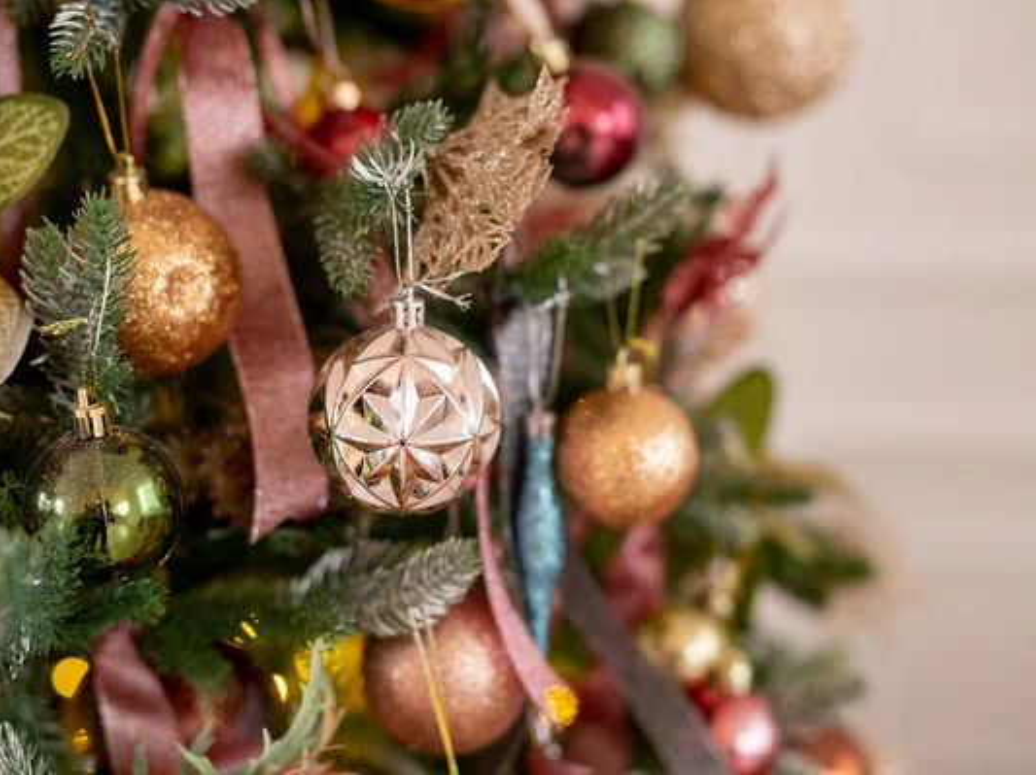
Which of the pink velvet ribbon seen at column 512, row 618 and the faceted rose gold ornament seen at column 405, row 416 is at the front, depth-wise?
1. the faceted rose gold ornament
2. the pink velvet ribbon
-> 1
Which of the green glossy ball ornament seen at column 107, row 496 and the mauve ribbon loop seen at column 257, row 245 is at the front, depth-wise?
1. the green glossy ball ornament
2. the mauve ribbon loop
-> 1
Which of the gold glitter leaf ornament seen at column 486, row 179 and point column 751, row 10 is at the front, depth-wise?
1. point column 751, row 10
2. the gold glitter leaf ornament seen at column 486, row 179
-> 2
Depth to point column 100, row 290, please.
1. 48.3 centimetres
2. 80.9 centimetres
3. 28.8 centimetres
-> 1
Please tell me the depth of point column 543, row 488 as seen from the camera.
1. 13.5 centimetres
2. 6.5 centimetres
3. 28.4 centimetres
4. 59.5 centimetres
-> 4
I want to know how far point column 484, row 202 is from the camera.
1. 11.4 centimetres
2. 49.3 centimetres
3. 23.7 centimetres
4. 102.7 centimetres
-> 2
